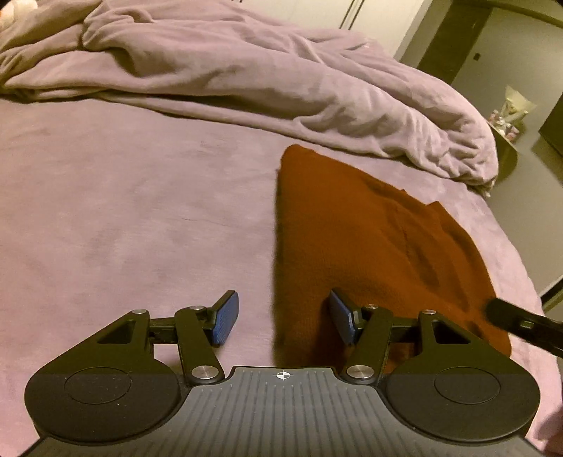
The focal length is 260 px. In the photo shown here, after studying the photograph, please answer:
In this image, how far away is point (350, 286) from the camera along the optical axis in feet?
0.542

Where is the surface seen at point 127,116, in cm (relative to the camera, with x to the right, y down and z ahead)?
(-22.5, -16.8, 30.9)

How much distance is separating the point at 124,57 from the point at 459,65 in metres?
3.415

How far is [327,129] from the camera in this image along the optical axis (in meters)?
0.418

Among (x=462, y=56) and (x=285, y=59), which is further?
(x=462, y=56)

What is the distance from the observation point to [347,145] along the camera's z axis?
430 mm

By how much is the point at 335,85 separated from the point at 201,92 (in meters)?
0.222

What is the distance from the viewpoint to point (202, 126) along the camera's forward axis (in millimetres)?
346

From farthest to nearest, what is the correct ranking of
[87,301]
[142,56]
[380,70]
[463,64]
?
[463,64] → [380,70] → [142,56] → [87,301]

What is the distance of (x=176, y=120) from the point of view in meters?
0.342

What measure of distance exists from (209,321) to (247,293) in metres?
0.100

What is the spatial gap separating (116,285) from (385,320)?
179 mm

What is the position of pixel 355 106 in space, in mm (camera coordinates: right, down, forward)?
(128, -219, 407)

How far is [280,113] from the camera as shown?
0.396 metres

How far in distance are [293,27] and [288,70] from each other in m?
0.519

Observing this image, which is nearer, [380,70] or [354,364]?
[354,364]

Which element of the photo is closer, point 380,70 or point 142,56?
point 142,56

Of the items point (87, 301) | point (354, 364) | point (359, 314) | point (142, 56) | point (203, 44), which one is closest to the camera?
point (354, 364)

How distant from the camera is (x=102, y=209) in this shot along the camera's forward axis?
0.665 ft

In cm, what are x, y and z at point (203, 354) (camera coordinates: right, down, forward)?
(-2.3, 3.6, 6.9)

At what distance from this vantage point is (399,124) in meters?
0.451

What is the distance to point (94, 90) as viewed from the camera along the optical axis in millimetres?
311

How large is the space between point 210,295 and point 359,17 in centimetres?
212.3
